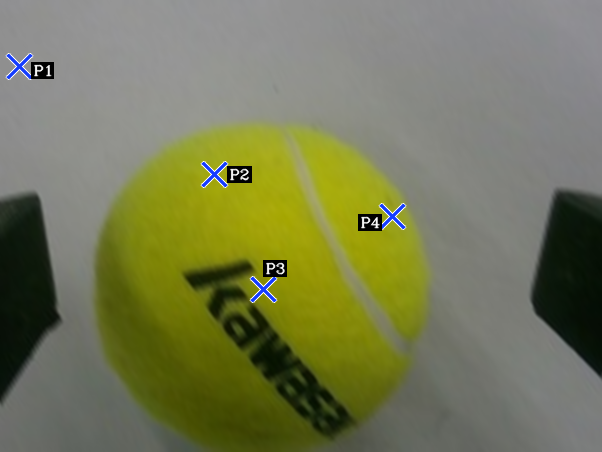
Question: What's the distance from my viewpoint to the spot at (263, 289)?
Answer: Estimated at 3.0 inches.

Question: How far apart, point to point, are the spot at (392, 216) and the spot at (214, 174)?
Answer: roughly 1.2 inches

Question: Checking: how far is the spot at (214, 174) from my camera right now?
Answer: That's 3.2 inches.

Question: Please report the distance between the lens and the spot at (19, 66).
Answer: I'd say 6.1 inches.

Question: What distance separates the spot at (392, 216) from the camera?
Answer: Maybe 3.5 inches.

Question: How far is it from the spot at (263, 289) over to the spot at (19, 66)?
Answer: Somewhere around 5.1 inches.

